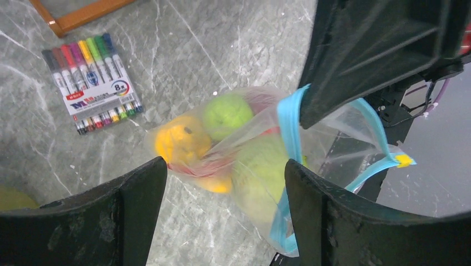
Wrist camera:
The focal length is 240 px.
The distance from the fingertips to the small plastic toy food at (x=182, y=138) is 6.4 in.
